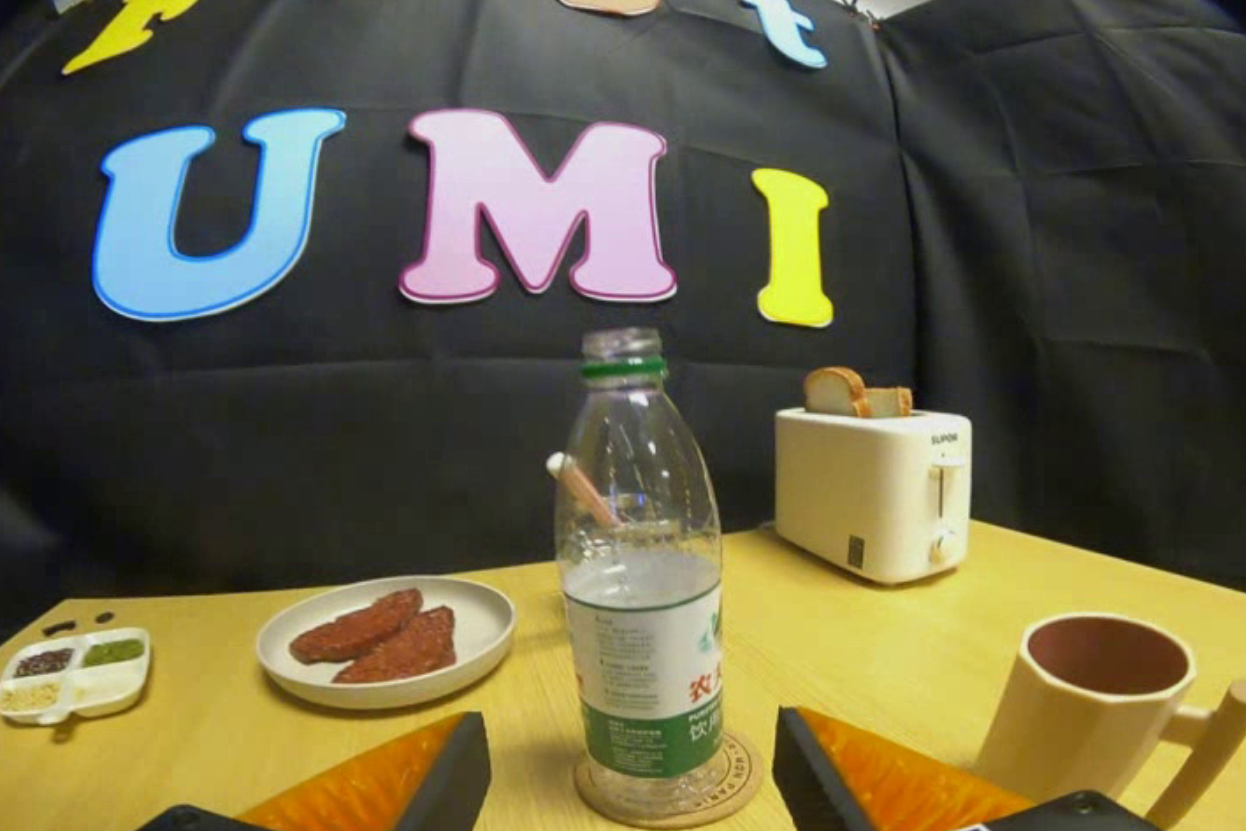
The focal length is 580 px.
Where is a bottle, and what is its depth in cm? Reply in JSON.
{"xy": [644, 585], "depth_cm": 19.1}
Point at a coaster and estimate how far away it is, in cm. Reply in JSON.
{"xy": [740, 786], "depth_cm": 23.1}
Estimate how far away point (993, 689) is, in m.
0.30
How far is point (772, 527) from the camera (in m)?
0.69
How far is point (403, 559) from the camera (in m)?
0.57
